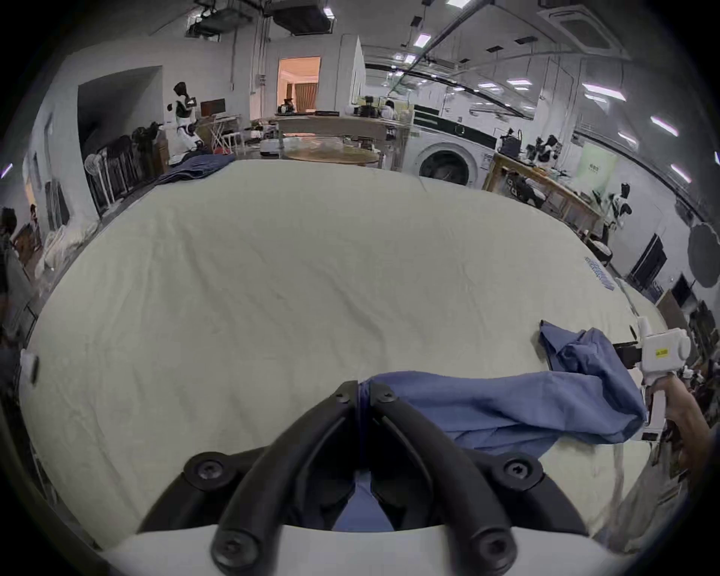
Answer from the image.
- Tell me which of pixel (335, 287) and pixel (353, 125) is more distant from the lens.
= pixel (353, 125)
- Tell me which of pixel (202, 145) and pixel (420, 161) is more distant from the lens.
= pixel (202, 145)
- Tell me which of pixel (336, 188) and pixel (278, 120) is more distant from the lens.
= pixel (278, 120)
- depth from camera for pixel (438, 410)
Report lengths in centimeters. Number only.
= 13.6
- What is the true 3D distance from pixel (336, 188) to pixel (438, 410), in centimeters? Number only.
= 55.2
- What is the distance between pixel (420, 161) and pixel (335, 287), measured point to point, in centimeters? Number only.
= 127.4
